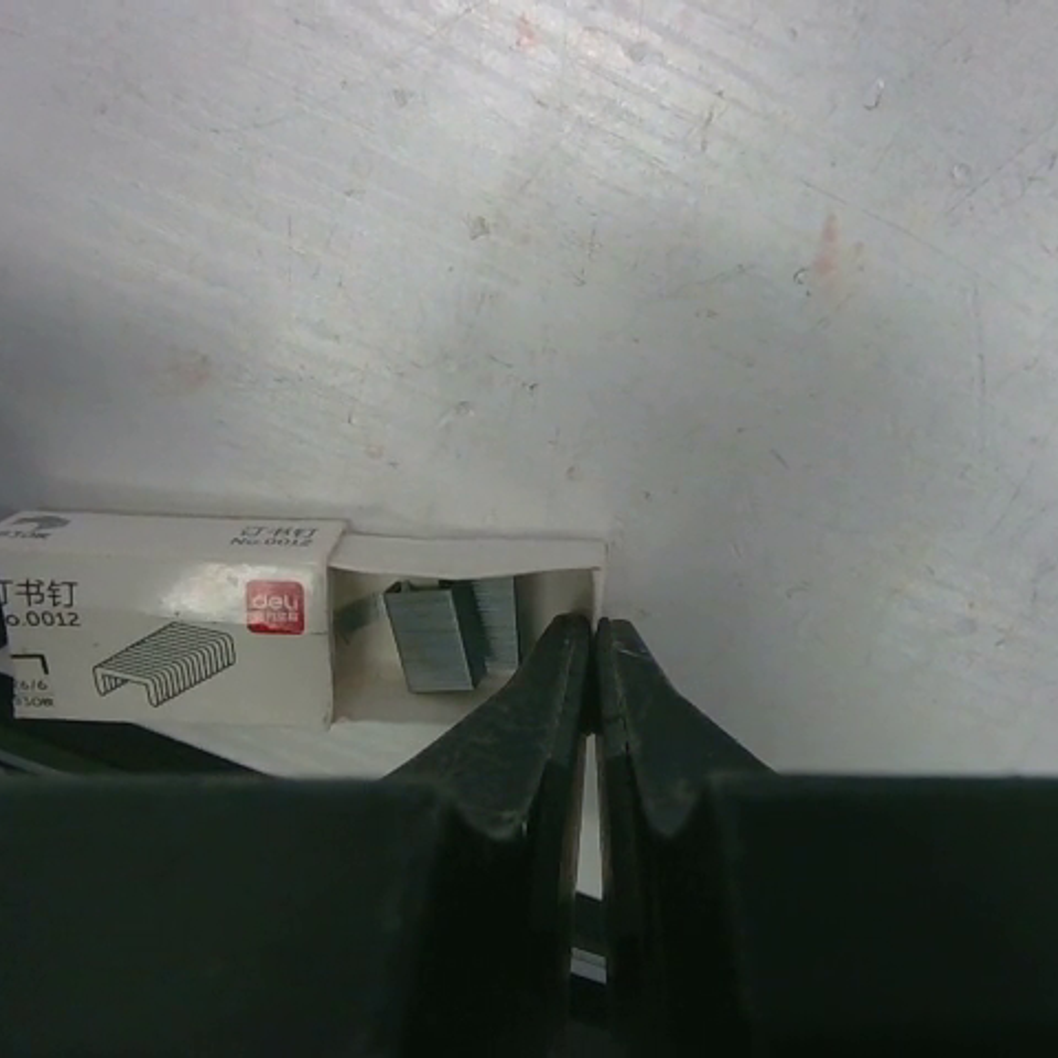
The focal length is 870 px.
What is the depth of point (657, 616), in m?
0.15
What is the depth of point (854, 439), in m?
0.14
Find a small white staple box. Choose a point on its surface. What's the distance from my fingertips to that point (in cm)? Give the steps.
Where the fingertips would meet: at (591, 635), depth ≈ 14.9 cm
Small white staple box: at (144, 618), depth ≈ 13.0 cm
Forward = object depth - fingertip depth = 13.0 - 14.9 = -1.9 cm
Right of the fingertips ≈ -6.7 cm
Down from the fingertips ≈ -0.5 cm
Distance = sqrt(forward^2 + right^2 + down^2) = sqrt((-1.9)^2 + (-6.7)^2 + (-0.5)^2) = 7.0 cm
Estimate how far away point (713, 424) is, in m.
0.14
